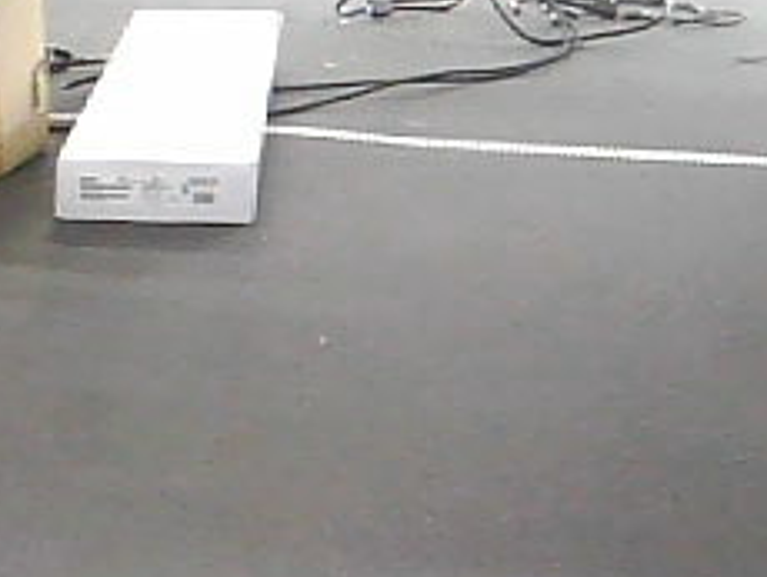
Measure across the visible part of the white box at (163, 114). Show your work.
True size ≈ 13.4 cm
Endpoints: (84, 111), (263, 119)
Apparent size = √((263 − 84)² + (119 − 111)²) = 179 px
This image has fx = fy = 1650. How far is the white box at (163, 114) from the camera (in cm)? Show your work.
Depth = focal length × true size ÷ apparent size = 1650 × 13.4 ÷ 179 = 123.5 cm
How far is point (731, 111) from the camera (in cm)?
145.8
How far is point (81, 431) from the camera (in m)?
0.821
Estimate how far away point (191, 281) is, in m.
1.036
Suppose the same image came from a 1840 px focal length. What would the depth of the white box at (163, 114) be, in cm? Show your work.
Depth = focal length × true size ÷ apparent size = 1840 × 13.4 ÷ 179 = 137.7 cm
